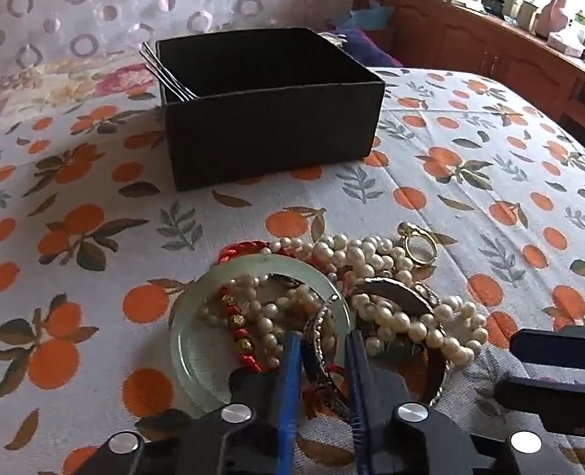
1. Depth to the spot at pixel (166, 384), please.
12.8 cm
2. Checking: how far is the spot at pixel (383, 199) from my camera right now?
21.2 cm
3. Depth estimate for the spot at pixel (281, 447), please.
7.0 cm
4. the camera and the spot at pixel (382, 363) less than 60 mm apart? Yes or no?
no
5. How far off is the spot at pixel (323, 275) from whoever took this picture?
16.0 cm
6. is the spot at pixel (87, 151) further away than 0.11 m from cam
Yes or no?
yes
